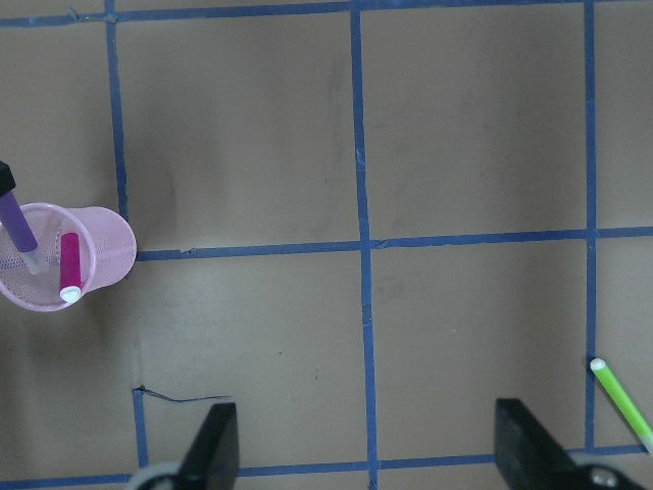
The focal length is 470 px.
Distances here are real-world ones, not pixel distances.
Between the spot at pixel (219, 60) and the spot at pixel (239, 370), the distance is 31.8 centimetres.
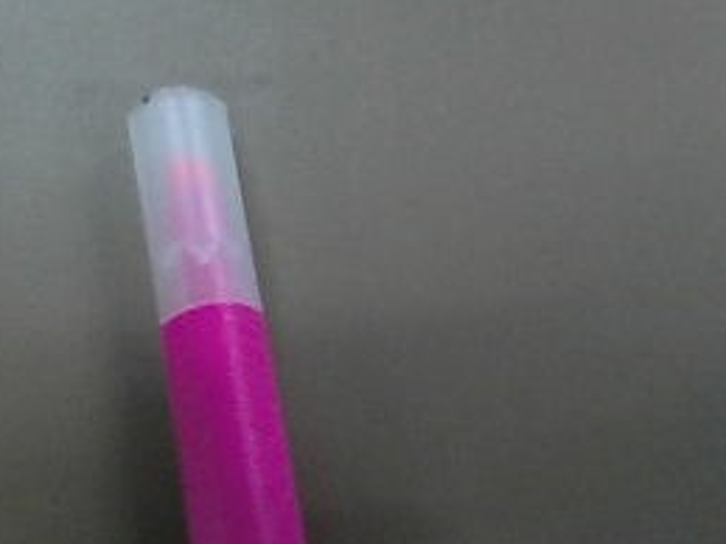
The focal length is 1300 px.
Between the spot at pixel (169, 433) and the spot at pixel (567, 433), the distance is 5.9 centimetres.
